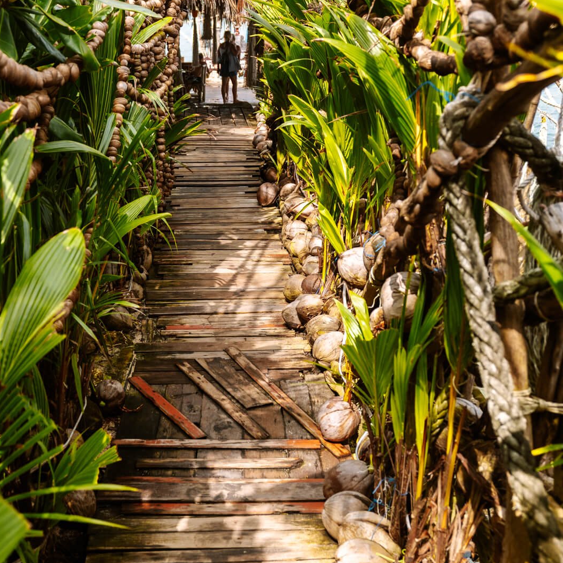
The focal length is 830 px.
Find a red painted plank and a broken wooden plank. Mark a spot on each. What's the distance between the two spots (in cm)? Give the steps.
Red painted plank: at (167, 409), depth ≈ 375.7 cm
Broken wooden plank: at (223, 445), depth ≈ 345.3 cm
Offset in the image plane ≈ 26.5 cm
Depth offset = 375.7 − 345.3 = 30.4 cm
Straight-line distance = √(offset in the image plane² + depth offset²) = √(26.5² + 30.4²) = 40.3 cm
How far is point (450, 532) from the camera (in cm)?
237.0
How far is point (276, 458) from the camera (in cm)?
338.1
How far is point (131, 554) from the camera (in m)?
2.832
